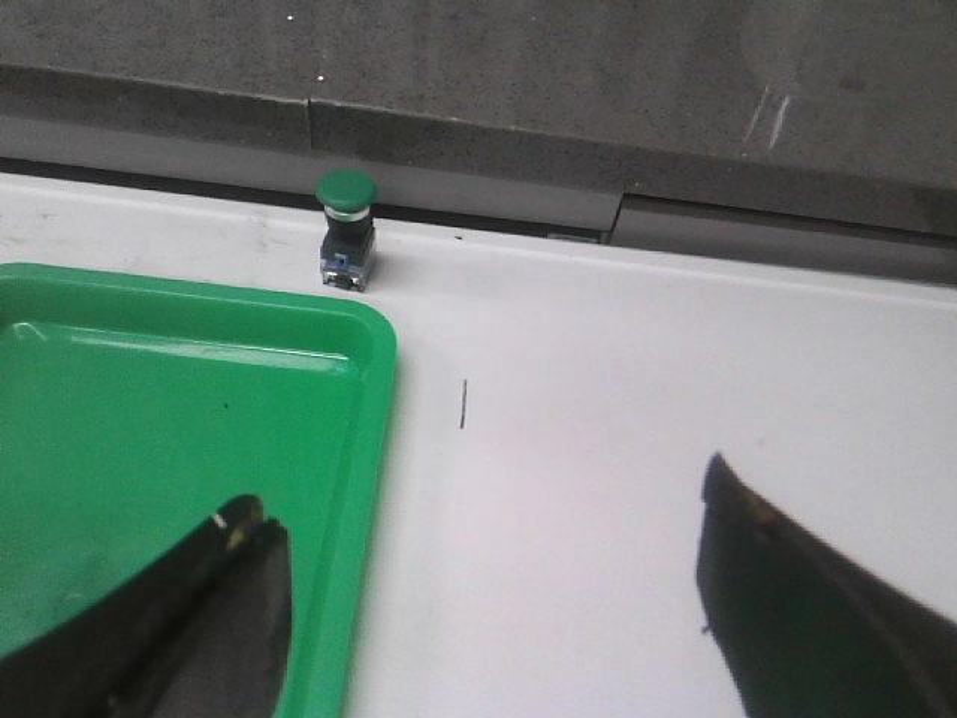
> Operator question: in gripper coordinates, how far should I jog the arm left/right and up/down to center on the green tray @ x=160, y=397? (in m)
0.188 metres left, then 0.111 metres down
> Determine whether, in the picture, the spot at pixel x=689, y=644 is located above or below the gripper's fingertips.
Below
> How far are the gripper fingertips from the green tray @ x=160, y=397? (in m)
Around 0.367 metres
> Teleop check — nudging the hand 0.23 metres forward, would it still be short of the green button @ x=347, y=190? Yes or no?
Yes
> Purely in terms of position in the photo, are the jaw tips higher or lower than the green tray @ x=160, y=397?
Lower
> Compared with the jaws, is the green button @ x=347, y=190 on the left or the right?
Left
